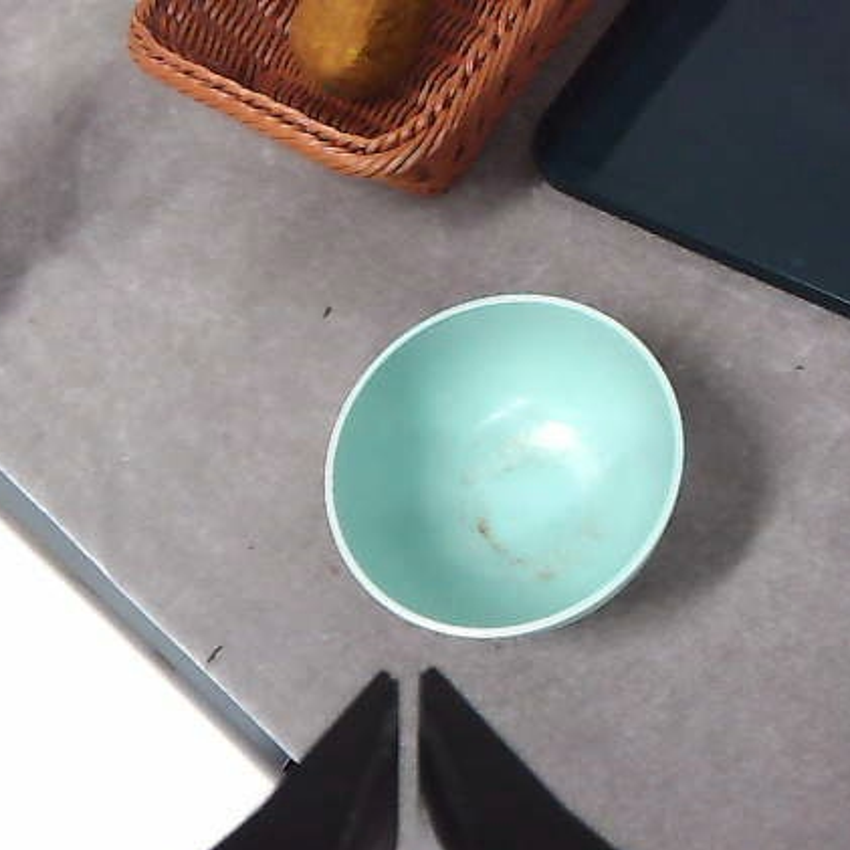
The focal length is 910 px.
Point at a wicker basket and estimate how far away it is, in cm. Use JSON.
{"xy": [350, 110], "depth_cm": 43.7}
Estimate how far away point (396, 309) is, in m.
0.400
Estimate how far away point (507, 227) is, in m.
0.394
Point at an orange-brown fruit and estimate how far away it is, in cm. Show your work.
Location: (358, 35)
Edges: (293, 49), (418, 49)
Apparent span = 418 − 293 = 125 px
True span ≈ 5.7 cm
Depth = focal length × true span ÷ apparent span = 910 × 5.7 ÷ 125 = 41.5 cm
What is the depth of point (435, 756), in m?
0.097
